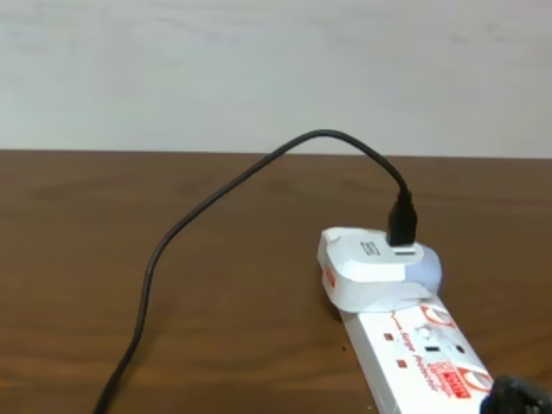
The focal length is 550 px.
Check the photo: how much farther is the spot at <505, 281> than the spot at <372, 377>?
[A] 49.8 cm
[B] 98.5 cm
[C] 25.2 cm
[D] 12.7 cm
D
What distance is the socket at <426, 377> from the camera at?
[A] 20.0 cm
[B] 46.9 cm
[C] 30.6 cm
C
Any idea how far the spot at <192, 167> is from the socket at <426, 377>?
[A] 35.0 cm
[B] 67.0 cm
A
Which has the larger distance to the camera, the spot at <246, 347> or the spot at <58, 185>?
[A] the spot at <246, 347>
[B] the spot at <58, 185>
B
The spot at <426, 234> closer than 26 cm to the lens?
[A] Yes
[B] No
B
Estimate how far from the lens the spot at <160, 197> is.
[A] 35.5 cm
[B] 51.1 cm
B
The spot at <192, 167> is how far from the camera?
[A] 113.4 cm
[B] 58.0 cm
B
